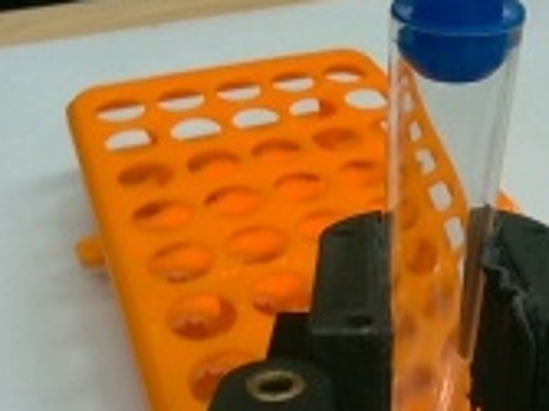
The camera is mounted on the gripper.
Input: Range to the orange rack at (x=212, y=185)? A rough figure will do.
Output: The camera is separated from the orange rack at (x=212, y=185) by 9in.
Input: how far the orange rack at (x=212, y=185) from the spot at (x=212, y=350)
A rough figure will do.
Output: From the orange rack at (x=212, y=185) to the spot at (x=212, y=350) it is 3in.
Input: Am I right that the spot at (x=438, y=41) is closer to the camera than the spot at (x=31, y=179), or not?
Output: yes
Input: How far from the camera would you say the spot at (x=8, y=376) is? A rough figure will do.
Output: The depth of the spot at (x=8, y=376) is 9in.
Input: What's the distance from my viewpoint to the spot at (x=241, y=231)? A rough figure will do.
Output: Along the camera's viewing axis, the spot at (x=241, y=231) is 9in out.
Input: Camera distance of the spot at (x=212, y=350)? A rough figure will do.
Output: From the lens, the spot at (x=212, y=350) is about 7in away.
Input: Estimate the distance from the camera to the spot at (x=323, y=139). A rough figure will do.
Output: The spot at (x=323, y=139) is at a depth of 10in.
